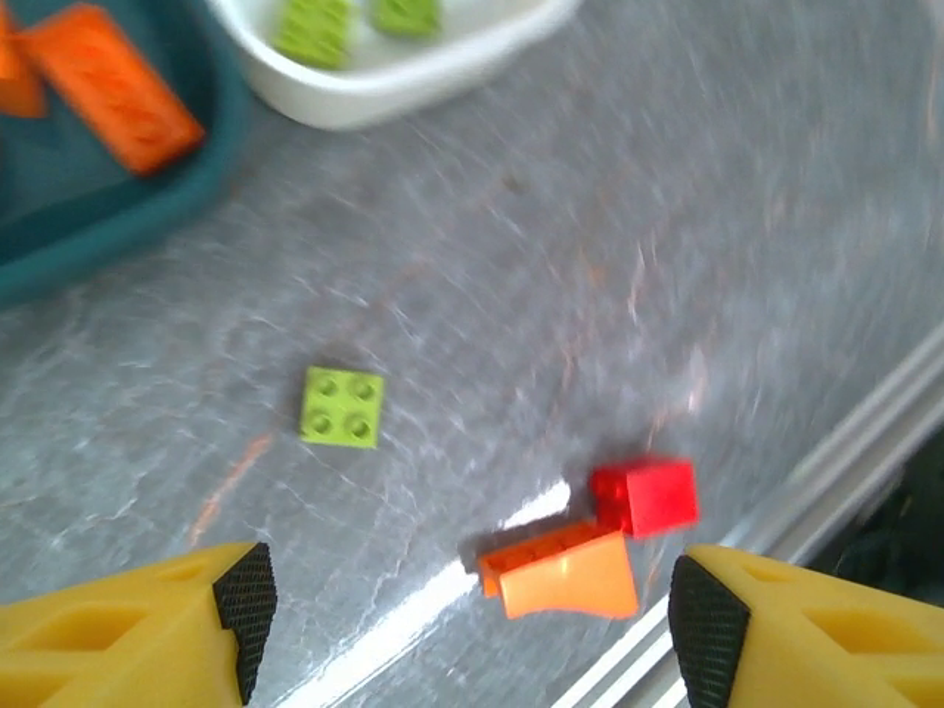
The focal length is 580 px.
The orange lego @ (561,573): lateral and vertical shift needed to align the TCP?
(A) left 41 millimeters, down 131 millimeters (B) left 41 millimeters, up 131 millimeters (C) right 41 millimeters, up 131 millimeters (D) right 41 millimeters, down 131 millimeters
D
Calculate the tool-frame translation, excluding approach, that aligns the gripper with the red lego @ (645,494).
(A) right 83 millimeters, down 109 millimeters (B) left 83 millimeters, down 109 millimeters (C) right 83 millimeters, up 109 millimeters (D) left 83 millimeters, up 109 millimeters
A
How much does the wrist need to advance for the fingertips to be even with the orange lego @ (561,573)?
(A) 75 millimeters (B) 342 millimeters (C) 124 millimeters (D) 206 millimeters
C
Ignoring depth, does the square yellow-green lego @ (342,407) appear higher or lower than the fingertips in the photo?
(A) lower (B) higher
B
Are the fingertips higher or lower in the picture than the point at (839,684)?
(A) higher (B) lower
A
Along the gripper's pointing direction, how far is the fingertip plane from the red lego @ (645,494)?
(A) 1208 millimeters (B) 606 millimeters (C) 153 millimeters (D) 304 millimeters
C
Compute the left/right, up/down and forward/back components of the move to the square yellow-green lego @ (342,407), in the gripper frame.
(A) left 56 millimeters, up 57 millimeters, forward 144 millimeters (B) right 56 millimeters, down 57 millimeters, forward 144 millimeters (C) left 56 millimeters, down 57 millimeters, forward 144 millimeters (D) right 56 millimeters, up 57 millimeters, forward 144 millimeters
C
